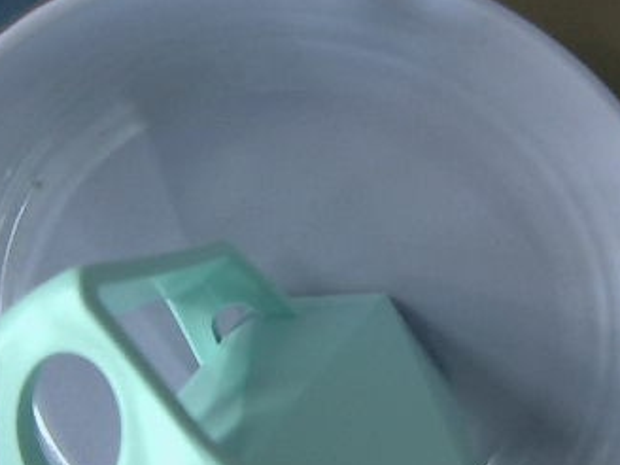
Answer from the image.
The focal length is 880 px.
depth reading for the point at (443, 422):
174 millimetres
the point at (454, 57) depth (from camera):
199 millimetres
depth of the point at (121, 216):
224 millimetres
